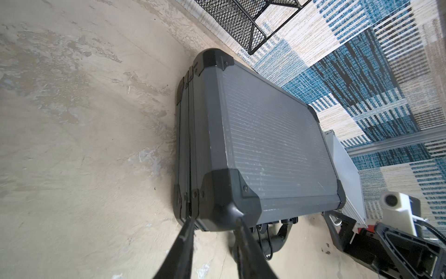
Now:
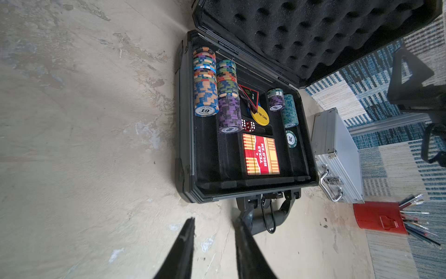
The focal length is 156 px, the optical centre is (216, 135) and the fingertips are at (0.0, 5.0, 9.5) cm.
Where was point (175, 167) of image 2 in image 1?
[173, 192]
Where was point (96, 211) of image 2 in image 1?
[99, 236]
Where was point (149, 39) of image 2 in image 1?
[154, 76]
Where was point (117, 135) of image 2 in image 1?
[122, 163]
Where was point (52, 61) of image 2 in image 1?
[70, 100]
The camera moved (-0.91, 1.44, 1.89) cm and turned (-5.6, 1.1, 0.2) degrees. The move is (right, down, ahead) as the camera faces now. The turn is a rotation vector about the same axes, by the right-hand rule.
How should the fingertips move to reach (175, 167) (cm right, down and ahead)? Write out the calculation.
Match in image 1: (173, 192)
Lens distortion: small
Without the rotation = (173, 192) rotated by (5.6, -1.1, -0.2) degrees = (171, 176)
Shift in y = 176 - 167 = 9 px, too small to triangulate
Estimated depth ≈ 19.8 cm
Right of the camera ≈ -5.3 cm
Down from the camera ≈ 3.7 cm
Offset = (right, down, depth) - fingertips = (-5.3, 3.7, 19.8) - (0.0, 5.0, 9.5) = (-5.3, -1.3, 10.3) cm
Would the fingertips close on that exact spot? no
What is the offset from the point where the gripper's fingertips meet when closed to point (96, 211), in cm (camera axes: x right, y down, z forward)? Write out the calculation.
Match in image 1: (99, 236)
Lens distortion: small
Without the rotation = (99, 236) rotated by (5.6, -1.1, -0.2) degrees = (101, 217)
Shift in y = 217 - 211 = 6 px, too small to triangulate
Estimated depth ≈ 15.0 cm
Right of the camera ≈ -11.6 cm
Down from the camera ≈ 6.8 cm
Offset = (right, down, depth) - fingertips = (-11.6, 6.8, 15.0) - (0.0, 5.0, 9.5) = (-11.6, 1.8, 5.5) cm
Would the fingertips close on that exact spot? no
